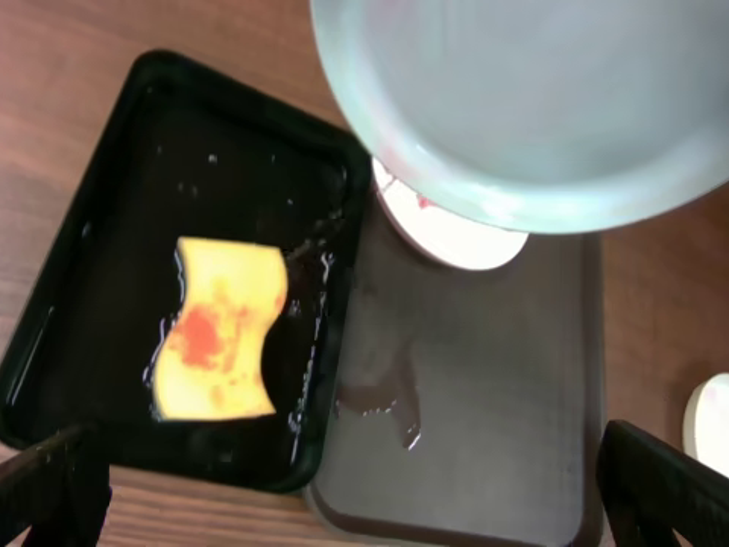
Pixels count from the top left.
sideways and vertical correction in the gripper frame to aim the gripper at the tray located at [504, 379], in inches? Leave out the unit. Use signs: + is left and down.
[-5.3, 8.2]
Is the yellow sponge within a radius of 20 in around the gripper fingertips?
Yes.
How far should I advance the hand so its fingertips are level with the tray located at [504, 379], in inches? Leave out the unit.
11.3
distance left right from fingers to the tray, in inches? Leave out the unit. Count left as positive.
-5.3
